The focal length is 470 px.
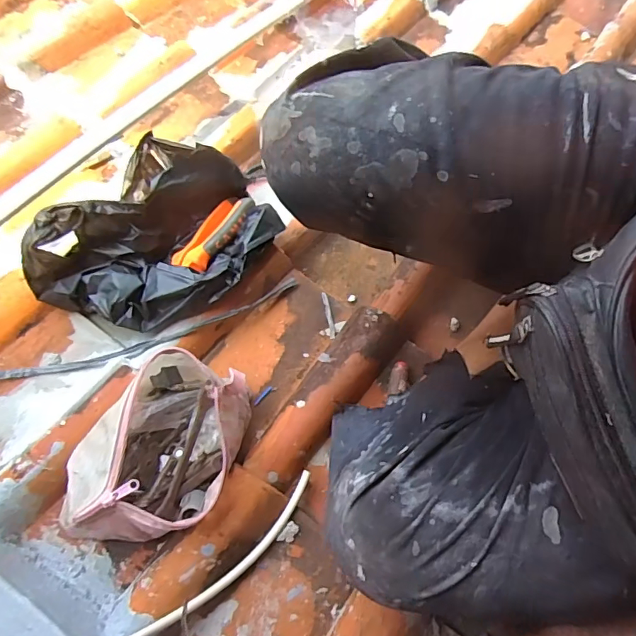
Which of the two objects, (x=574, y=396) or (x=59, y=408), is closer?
(x=574, y=396)

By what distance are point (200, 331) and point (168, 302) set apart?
2.02 inches

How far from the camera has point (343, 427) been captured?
1.708 feet

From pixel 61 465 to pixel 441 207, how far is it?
444 millimetres

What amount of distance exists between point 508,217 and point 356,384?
282 millimetres

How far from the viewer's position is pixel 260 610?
18.47 inches

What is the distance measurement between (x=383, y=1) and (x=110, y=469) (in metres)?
1.07

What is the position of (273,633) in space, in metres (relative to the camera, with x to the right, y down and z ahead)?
(-0.045, 0.313, 0.462)

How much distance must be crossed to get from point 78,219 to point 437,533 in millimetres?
492

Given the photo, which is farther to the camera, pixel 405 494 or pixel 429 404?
pixel 429 404

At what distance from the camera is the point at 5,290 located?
54.4 cm

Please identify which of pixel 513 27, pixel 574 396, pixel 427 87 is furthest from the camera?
pixel 513 27

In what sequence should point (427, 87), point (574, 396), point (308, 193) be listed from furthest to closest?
point (308, 193) → point (427, 87) → point (574, 396)

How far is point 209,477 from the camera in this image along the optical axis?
0.50 meters

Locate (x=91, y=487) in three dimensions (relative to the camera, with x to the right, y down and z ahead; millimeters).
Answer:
(-212, 158, 434)

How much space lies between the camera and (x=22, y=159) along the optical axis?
668mm

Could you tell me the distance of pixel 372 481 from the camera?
38.9 centimetres

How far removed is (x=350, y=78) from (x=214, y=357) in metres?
0.38

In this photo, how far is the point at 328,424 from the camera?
53.0 cm

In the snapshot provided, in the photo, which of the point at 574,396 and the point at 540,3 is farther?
the point at 540,3

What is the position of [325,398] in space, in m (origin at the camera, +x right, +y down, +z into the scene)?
(0.008, 0.092, 0.530)

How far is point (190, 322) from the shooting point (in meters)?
0.56

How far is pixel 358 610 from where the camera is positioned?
0.45 meters
